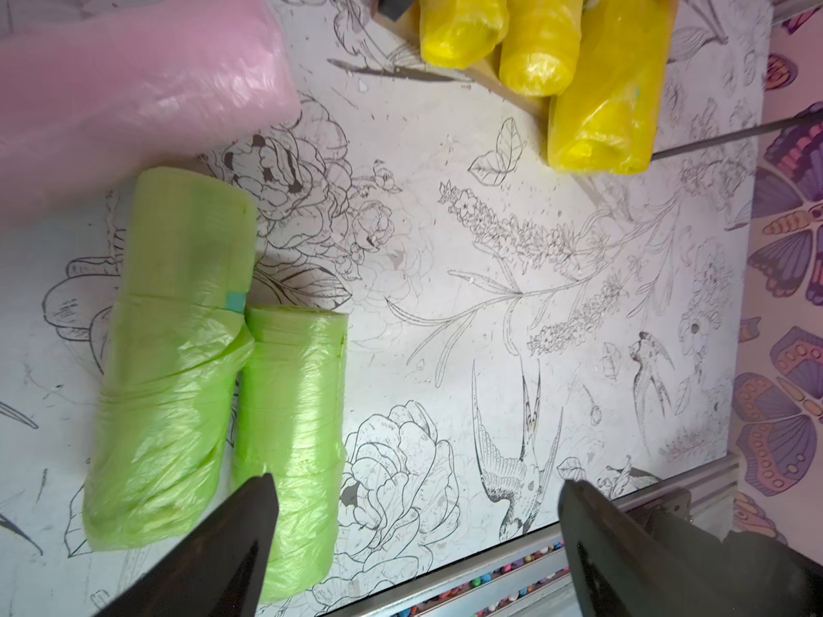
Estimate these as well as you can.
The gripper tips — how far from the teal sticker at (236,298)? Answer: Around 12 centimeters.
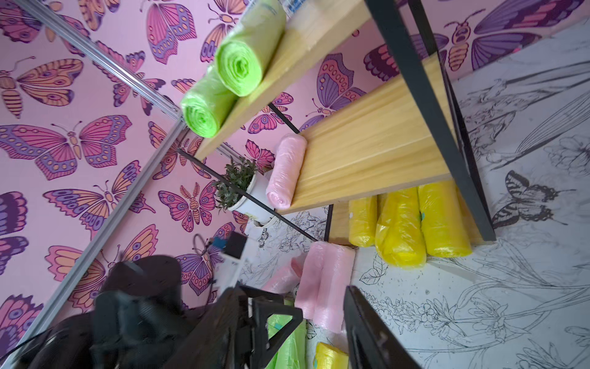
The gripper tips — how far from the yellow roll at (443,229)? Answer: Around 29 centimeters.
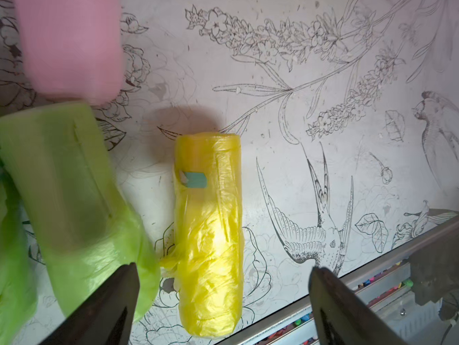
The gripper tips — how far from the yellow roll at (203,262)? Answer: Around 7 centimeters.
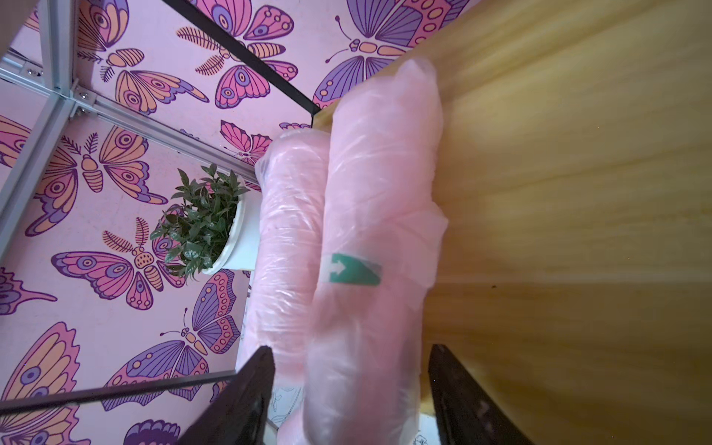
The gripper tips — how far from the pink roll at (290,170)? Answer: Around 10 centimeters.
